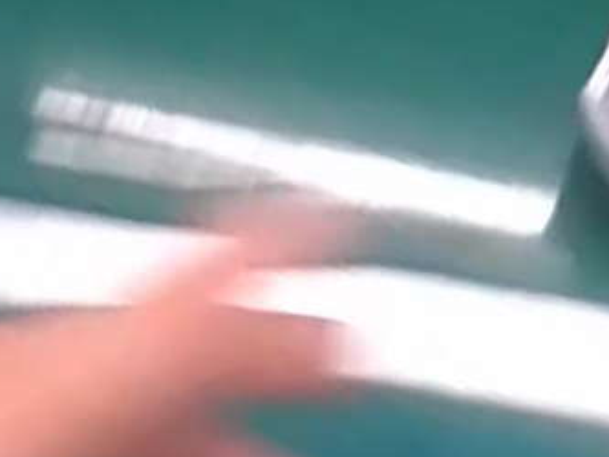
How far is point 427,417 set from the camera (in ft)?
1.23

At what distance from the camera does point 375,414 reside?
0.37 meters

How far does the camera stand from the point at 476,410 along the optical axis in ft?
1.24

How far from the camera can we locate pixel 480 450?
0.38m

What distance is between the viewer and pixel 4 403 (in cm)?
11.8

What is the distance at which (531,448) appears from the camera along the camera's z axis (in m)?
0.38

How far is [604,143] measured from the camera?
43.9cm
